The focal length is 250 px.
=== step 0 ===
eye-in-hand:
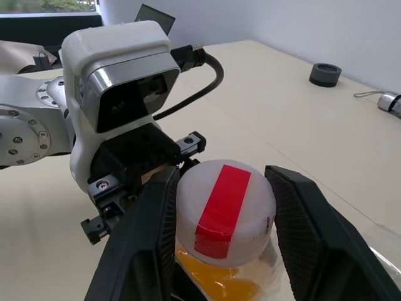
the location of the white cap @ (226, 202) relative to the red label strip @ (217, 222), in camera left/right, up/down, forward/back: 0.4cm to the right, 0.5cm up and 0.6cm forward
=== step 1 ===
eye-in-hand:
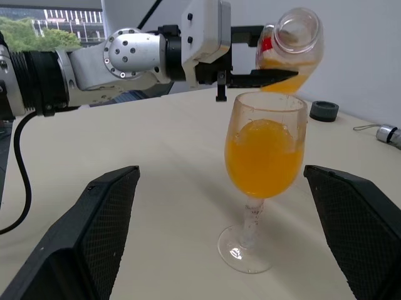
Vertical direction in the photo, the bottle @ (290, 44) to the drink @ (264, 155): down.
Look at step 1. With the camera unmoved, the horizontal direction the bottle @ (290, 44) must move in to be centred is left.
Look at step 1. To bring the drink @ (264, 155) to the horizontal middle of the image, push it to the left.
